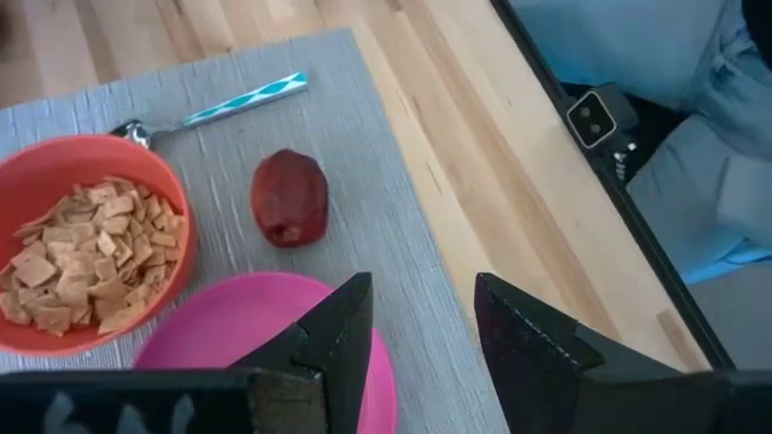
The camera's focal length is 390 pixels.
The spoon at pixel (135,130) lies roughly 34.8 centimetres from the fingertips.
